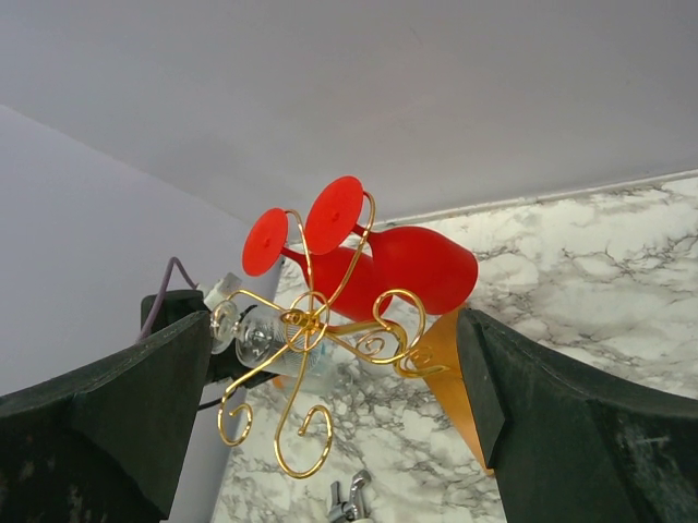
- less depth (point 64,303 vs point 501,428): Point 501,428.
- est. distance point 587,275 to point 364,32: 401 mm.
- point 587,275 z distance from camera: 547 mm.
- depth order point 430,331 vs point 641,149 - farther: Point 430,331.
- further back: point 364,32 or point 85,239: Point 85,239.
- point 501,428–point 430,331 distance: 555 mm.
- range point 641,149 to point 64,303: 926 mm.
